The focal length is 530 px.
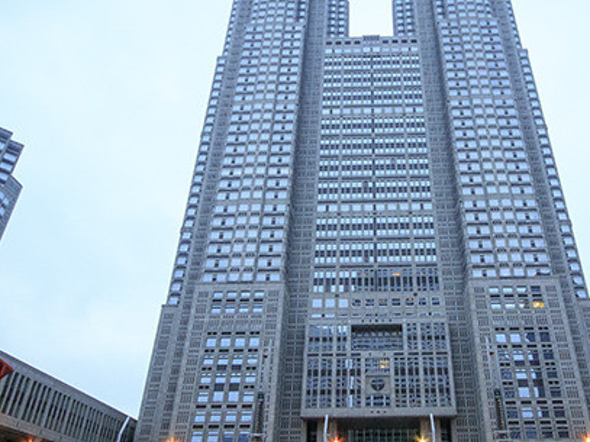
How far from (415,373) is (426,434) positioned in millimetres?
8745

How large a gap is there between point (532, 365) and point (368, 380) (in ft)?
77.1

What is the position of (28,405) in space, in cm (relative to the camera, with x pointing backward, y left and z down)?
(-7295, 3361, 2378)

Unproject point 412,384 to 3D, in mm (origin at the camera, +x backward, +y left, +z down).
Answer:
(-75182, -17287, 23816)

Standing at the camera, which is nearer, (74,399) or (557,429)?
(557,429)

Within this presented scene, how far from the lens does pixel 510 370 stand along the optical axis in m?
71.9

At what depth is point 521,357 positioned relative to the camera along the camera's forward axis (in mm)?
72694

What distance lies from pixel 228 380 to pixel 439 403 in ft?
98.8

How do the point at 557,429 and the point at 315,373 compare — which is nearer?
the point at 557,429

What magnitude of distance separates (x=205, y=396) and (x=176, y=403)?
4.05 meters

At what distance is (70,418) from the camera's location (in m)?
81.7

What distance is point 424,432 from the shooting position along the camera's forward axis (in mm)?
74662

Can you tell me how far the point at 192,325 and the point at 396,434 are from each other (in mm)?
34685

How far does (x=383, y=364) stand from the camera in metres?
77.5

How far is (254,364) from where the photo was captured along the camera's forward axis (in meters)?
77.7

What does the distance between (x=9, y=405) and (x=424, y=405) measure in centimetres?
5288

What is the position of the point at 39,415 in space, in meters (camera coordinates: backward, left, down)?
(-75.20, 33.22, 25.93)

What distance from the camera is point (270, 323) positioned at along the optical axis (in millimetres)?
80697

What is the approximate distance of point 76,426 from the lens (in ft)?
272

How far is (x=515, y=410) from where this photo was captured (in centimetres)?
6858
